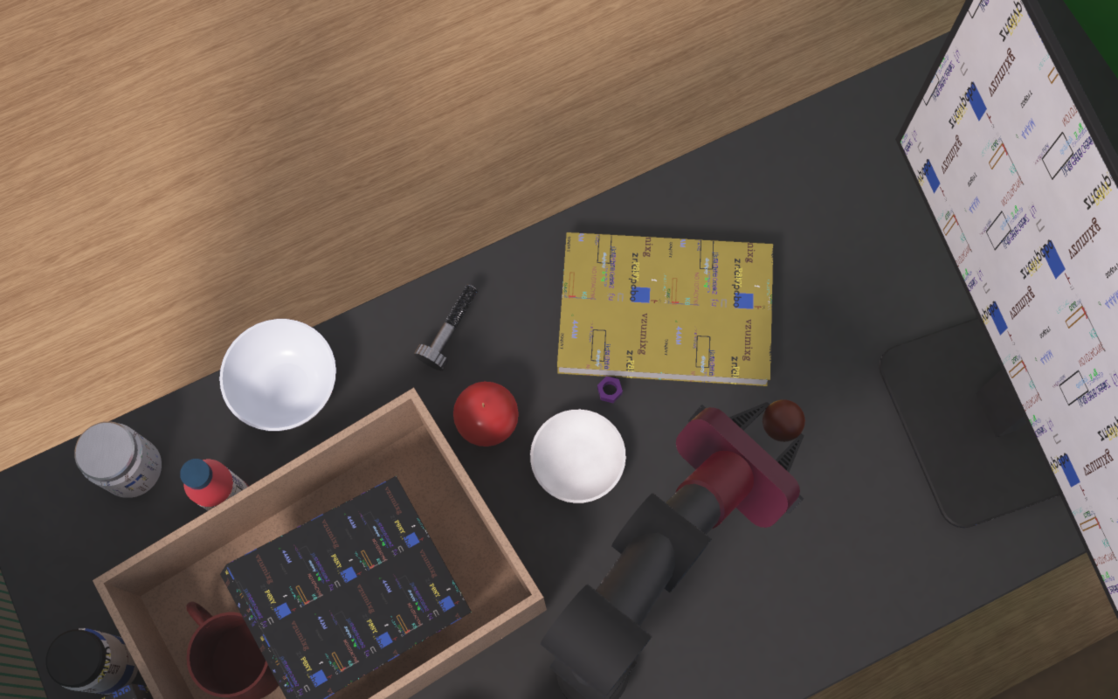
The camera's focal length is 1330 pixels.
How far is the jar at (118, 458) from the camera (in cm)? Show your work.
Real size ≈ 10.1 cm
Opposite edges: (79, 437), (157, 480)
Size in the image = √((157 - 79)² + (480 - 437)²) = 89 px
Distance = focal length × real size / size in the image = 1330 × 10.1 / 89 = 150.9 cm
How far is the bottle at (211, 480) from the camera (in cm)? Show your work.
Real size ≈ 4.6 cm
Opposite edges: (195, 501), (223, 466)
Size in the image = √((223 - 195)² + (501 - 466)²) = 45 px
Distance = focal length × real size / size in the image = 1330 × 4.6 / 45 = 136.0 cm
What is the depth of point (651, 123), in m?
2.56
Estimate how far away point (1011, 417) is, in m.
1.43
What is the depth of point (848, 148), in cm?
160.9
